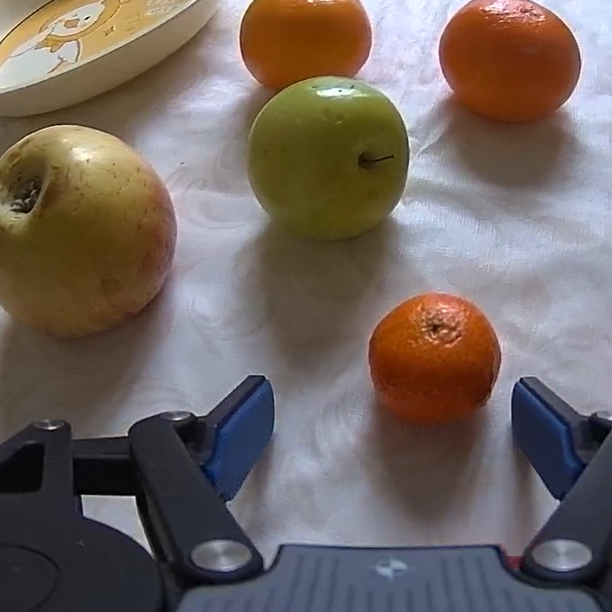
To keep the green apple from colliding with the small mandarin seen at (434, 358), which sideways direction in the image should it not be moved, left or right? Answer: right
To crop this photo so the small mandarin seen at (434, 358) stays in but the green apple is cut off, which side should I trim from, right or left? Answer: left
